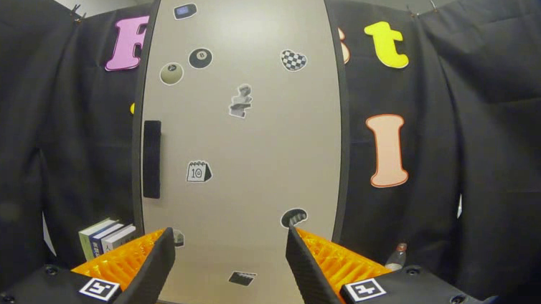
Is the black vertical handle at (151, 160) in front of the small bottle at (397, 257), as seen from the camera? Yes or no?
Answer: Yes.
Is the shoe cabinet at (238, 151) in front of point (354, 276), as seen from the camera? Yes or no?
Answer: No.
Is point (52, 52) in front of the cabinet door at (260, 173), as seen from the camera? Yes or no?
Answer: No.
Is point (285, 186) in front of point (82, 57), as seen from the camera? Yes or no?
Answer: Yes.
